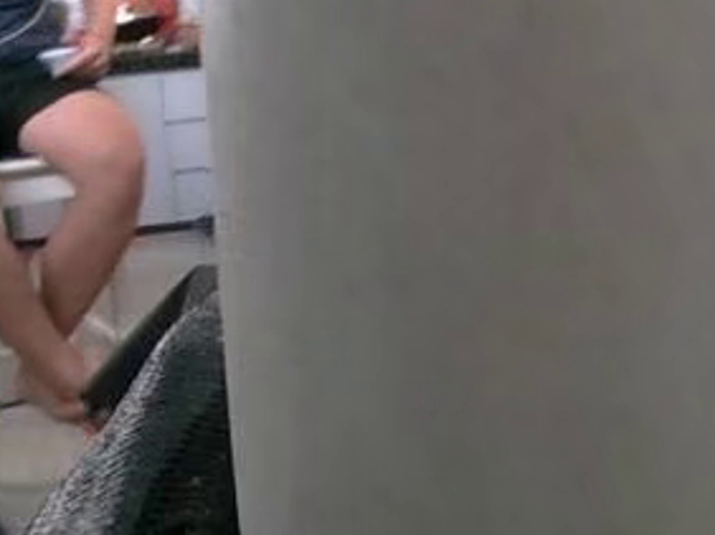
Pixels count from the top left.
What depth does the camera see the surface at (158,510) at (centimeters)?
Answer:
Approx. 6.3 cm.
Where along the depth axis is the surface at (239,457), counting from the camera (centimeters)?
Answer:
Approx. 6.3 cm.
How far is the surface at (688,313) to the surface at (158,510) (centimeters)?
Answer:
Approx. 3.3 cm.
